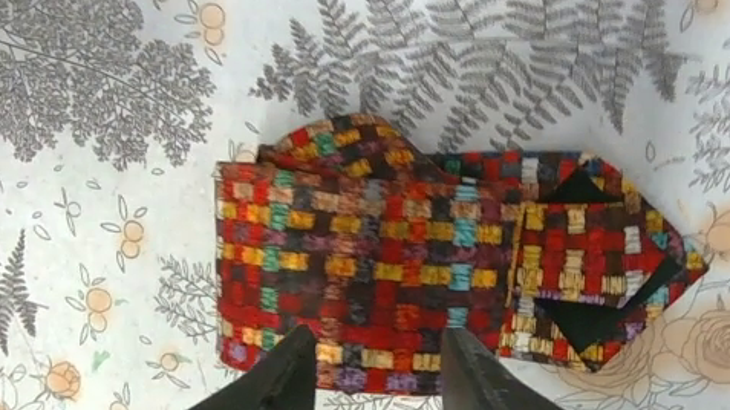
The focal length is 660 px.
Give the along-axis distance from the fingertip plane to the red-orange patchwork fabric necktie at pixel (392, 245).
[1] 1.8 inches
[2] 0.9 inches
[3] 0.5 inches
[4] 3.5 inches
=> [1] 1.8 inches
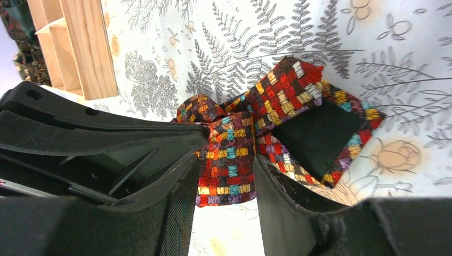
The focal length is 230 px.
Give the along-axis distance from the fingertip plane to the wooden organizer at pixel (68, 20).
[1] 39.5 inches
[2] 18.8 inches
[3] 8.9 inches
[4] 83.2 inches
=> [3] 8.9 inches
